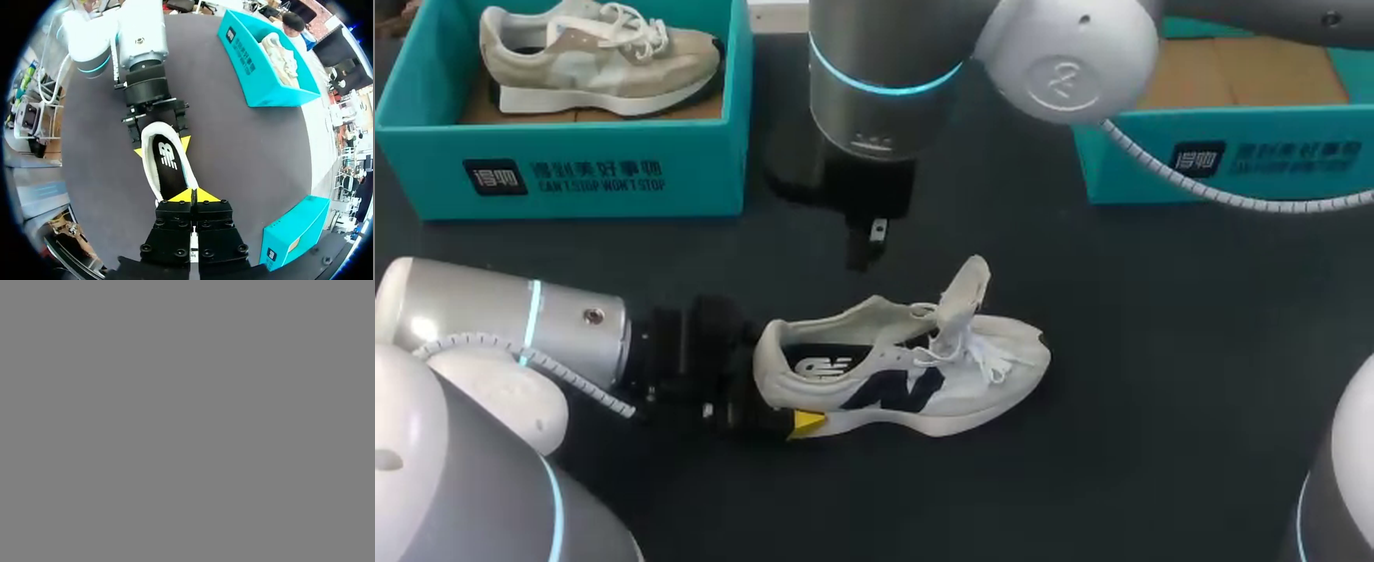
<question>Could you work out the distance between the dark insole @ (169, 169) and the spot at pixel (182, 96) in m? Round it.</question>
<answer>approximately 0.19 m</answer>
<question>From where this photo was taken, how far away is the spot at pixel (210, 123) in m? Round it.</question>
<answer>approximately 0.31 m</answer>
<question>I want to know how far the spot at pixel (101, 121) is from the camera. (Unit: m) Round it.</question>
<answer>approximately 0.26 m</answer>
